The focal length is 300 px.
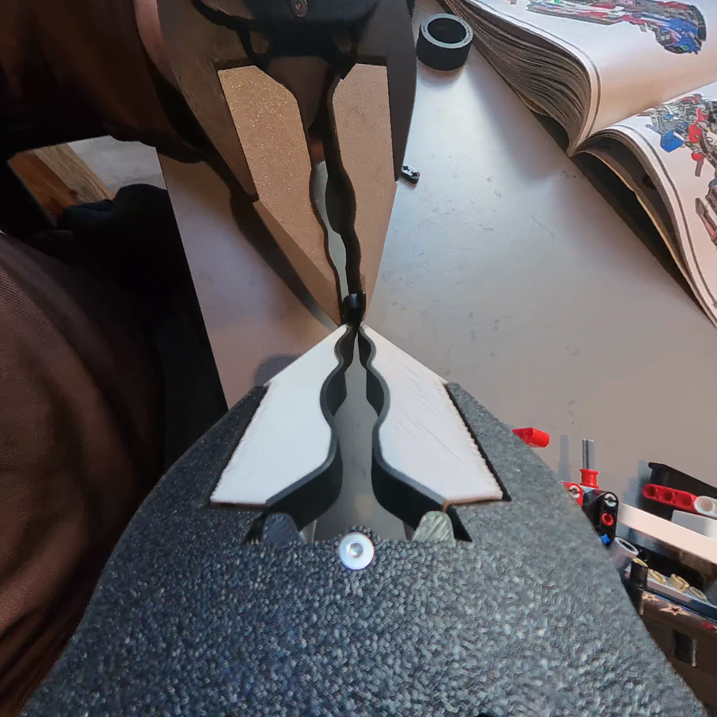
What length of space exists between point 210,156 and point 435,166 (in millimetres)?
158

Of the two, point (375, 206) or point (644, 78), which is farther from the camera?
point (644, 78)

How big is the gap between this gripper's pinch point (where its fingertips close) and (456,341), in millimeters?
65

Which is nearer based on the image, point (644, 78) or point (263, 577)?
point (263, 577)

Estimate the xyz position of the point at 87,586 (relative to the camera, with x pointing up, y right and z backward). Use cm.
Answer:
(-13.8, -16.4, -18.2)

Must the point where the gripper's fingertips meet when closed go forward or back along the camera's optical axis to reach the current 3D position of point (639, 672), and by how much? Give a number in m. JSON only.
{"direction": "back", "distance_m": 0.111}

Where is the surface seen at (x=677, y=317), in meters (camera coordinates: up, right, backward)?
(0.026, 0.204, -0.193)

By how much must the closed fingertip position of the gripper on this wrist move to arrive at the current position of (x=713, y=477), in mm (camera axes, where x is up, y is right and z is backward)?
(-80, 195, -12)

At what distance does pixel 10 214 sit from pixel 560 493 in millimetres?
501

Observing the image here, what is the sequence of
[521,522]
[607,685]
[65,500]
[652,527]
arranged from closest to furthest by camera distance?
[607,685]
[521,522]
[652,527]
[65,500]

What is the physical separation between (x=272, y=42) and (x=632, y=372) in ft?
0.795

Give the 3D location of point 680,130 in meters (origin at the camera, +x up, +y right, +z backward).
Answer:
(0.145, 0.204, -0.191)

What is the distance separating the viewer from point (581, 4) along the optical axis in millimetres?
238

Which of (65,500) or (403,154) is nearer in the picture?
(403,154)

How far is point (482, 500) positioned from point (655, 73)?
0.323m

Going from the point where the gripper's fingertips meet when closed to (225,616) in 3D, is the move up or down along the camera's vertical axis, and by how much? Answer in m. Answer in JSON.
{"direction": "down", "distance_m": 0.052}

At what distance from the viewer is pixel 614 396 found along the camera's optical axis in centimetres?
17.6

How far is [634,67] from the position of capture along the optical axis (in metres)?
0.203

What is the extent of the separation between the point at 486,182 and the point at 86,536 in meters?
0.336

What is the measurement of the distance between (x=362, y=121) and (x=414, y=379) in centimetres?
10.6

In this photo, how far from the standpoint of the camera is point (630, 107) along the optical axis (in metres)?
0.213

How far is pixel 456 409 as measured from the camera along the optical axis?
0.087 meters

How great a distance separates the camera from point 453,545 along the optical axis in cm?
5.2

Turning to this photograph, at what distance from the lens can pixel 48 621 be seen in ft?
0.539

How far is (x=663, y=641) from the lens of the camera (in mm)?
101

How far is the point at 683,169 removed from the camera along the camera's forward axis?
18.8 centimetres

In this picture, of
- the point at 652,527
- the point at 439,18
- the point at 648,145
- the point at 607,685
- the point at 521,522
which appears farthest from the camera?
the point at 439,18
